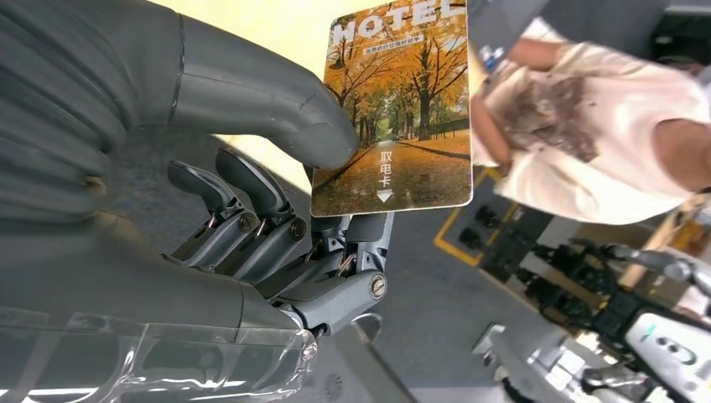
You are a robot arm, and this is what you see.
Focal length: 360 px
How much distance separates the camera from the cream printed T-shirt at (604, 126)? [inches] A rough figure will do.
34 inches

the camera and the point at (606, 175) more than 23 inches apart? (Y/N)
Y

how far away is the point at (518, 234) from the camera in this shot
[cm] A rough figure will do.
202 centimetres

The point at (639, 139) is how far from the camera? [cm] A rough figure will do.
82 centimetres

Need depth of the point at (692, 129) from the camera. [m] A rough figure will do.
0.76 metres

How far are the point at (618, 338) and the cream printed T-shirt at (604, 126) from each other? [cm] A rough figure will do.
113 centimetres

